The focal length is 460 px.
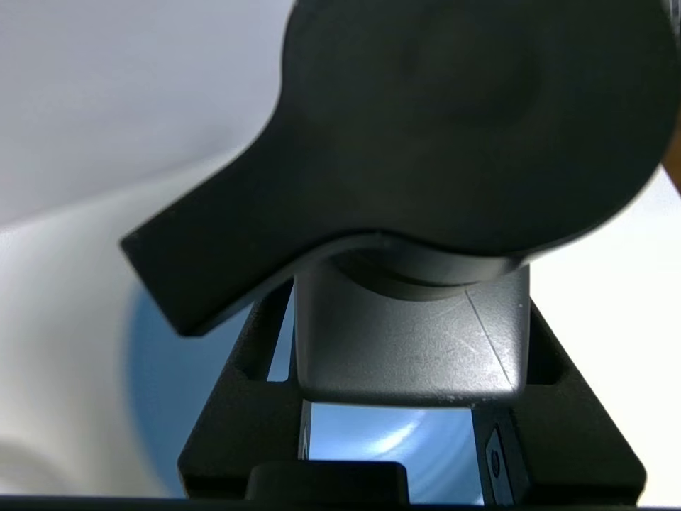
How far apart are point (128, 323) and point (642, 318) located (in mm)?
291

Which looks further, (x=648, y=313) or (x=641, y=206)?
(x=641, y=206)

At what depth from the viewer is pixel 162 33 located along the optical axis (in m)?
0.191

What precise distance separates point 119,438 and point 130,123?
0.163 meters

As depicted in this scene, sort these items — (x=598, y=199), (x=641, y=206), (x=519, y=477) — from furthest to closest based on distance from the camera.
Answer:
(x=641, y=206) > (x=519, y=477) > (x=598, y=199)

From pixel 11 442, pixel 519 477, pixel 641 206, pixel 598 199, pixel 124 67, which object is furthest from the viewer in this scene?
pixel 641 206

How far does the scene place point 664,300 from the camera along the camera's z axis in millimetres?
278

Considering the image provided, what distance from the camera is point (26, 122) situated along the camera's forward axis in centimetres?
20.5

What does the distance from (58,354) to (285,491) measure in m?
0.242

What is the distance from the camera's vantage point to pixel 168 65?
208mm

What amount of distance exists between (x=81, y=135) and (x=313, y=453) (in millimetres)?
199

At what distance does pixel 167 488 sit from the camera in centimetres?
23.2

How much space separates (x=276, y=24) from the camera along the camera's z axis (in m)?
0.212

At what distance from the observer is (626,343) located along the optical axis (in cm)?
26.9

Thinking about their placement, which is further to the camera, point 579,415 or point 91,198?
point 91,198

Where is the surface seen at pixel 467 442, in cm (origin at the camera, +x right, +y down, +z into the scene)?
(6.5, 9.7, 23.6)

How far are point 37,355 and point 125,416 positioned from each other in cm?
6.0

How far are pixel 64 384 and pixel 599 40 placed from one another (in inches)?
11.07

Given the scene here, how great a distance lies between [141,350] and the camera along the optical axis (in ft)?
0.764

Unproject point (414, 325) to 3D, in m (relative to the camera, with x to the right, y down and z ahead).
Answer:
(0.011, 0.010, 0.067)

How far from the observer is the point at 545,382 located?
8.0cm

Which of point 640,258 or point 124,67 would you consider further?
point 640,258

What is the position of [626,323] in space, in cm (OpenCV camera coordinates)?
(17.1, 4.1, 27.2)
